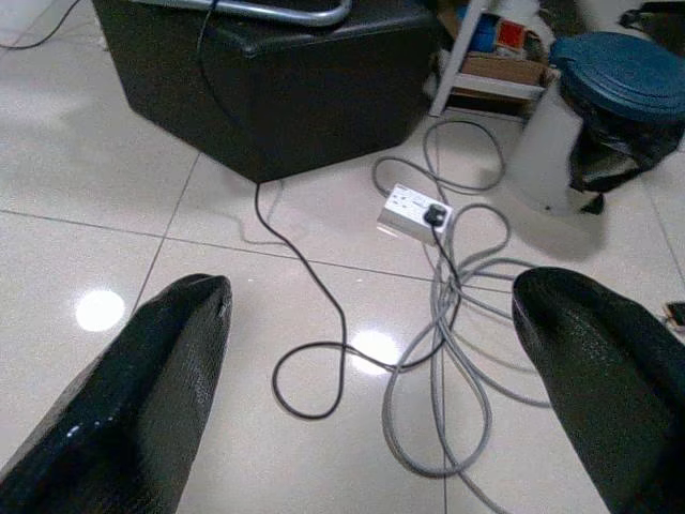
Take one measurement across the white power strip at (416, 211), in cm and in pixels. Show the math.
True span ≈ 9.2 cm
Edge pixels: (407, 235), (424, 195)
Span in pixels = √((424 - 407)² + (235 - 195)²) = 43 px
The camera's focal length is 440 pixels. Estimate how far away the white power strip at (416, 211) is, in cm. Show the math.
Depth = focal length × true span / span in pixels = 440 × 9.2 / 43 = 94.1 cm
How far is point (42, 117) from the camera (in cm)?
98.4
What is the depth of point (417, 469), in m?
0.675
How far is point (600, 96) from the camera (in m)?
0.765
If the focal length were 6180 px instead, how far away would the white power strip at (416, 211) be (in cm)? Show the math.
Depth = focal length × true span / span in pixels = 6180 × 9.2 / 43 = 1322.2 cm
